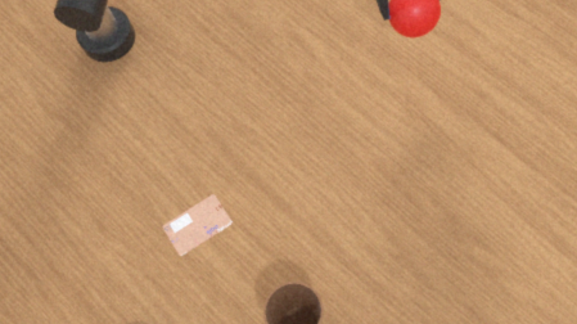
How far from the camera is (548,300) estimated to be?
3.041 feet

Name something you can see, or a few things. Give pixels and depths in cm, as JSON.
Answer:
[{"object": "card", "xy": [197, 225], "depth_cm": 102.2}]

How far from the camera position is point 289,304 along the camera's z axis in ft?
3.08

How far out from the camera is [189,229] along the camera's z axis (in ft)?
3.35

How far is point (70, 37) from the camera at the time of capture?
1167 mm

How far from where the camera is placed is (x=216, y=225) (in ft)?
3.34

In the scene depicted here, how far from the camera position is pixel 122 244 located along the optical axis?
102.4 centimetres

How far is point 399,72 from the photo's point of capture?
108.0 centimetres

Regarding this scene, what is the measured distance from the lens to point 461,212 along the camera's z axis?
38.80 inches
